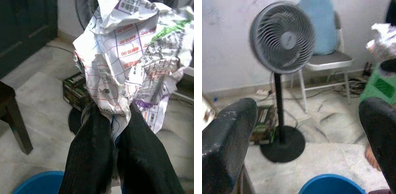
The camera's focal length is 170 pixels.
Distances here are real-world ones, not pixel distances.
What's the spatial distance between the spot at (204, 104) and the spot at (365, 171)? -> 90.5 centimeters.
From the camera, how far is the spot at (319, 114)? -> 127.7 centimeters.
in the picture how much farther away the spot at (276, 181) is than the spot at (376, 134) -> 77.0 centimeters.
Is the spot at (352, 188) less than 30 centimeters away from where the picture was taken? True or false? -> False.
Which object has the greater depth, the spot at (204, 104) or the spot at (279, 137)? -> The spot at (279, 137).
camera to the spot at (365, 171) distance pls -> 90.9 centimeters.
Could you work out the distance between the spot at (276, 181) and the spot at (352, 188)? -> 42.0 centimeters.
How much distance lies between the spot at (319, 114) and the spot at (376, 134), point to point? -> 120.6 centimeters.
